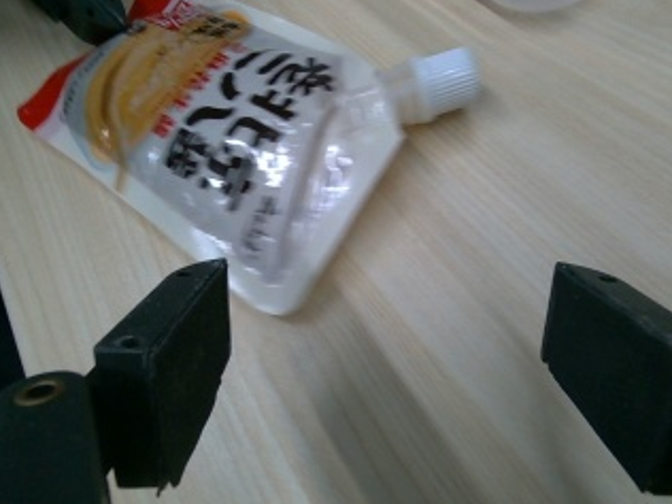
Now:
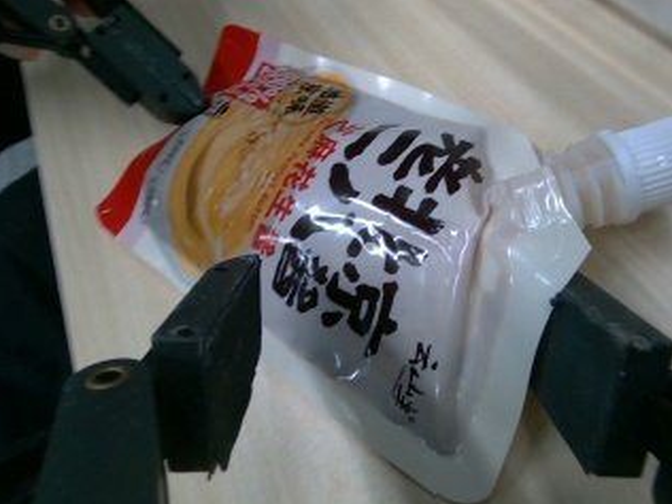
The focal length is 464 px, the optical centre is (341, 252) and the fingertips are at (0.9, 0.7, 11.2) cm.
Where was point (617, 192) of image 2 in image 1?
[419, 101]
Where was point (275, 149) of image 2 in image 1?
[180, 61]
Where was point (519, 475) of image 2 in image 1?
[343, 289]
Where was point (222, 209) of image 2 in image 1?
[131, 104]
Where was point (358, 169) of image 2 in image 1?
[241, 76]
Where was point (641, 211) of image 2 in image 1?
[435, 114]
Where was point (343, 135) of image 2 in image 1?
[235, 53]
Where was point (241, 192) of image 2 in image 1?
[148, 91]
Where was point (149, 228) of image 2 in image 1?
[66, 124]
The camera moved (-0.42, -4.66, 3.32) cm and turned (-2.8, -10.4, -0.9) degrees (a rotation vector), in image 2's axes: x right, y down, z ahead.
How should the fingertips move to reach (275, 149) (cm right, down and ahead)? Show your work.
In image 1: (180, 61)
Lens distortion: small
Without the rotation = (180, 61) rotated by (2.8, 10.4, 0.9) degrees = (270, 41)
Disparity in y = 41 - 149 = -108 px
Pixels from centre = 41 - 252 = -211 px
Depth = (focal length × move down - pixels from centre × move ahead) / disparity = (464 × (-4.66) - (-211) × 3.32) / (-108) = (-2162.24 - (-700.52)) / (-108) = -1461.72 / (-108) = 13.5 cm
Right of the camera = (x - centre x) × depth / focal length = (275 - 341) × 13.5 / 464 = -1.9 cm
Down from the camera = (y - centre y) × depth / focal length = (149 - 252) × 13.5 / 464 = -3.0 cm
From the fingertips = (right, down, depth) - fingertips = (-1.9, -3.0, 13.5) - (0.9, 0.7, 11.2) = (-2.8, -3.7, 2.3) cm
Between the fingers? no
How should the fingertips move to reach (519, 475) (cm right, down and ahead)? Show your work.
In image 1: (343, 289)
Lens distortion: small
Without the rotation = (343, 289) rotated by (2.8, 10.4, 0.9) degrees = (428, 267)
Disparity in y = 267 - 475 = -208 px
Pixels from centre = 267 - 252 = 15 px
Depth = (focal length × move down - pixels from centre × move ahead) / disparity = (464 × (-4.66) - 15 × 3.32) / (-208) = (-2162.24 - 49.8) / (-208) = -2212.04 / (-208) = 10.6 cm
Right of the camera = (x - centre x) × depth / focal length = (519 - 341) × 10.6 / 464 = 4.1 cm
Down from the camera = (y - centre y) × depth / focal length = (475 - 252) × 10.6 / 464 = 5.1 cm
From the fingertips = (right, down, depth) - fingertips = (4.1, 5.1, 10.6) - (0.9, 0.7, 11.2) = (3.2, 4.4, -0.6) cm
Between the fingers? no
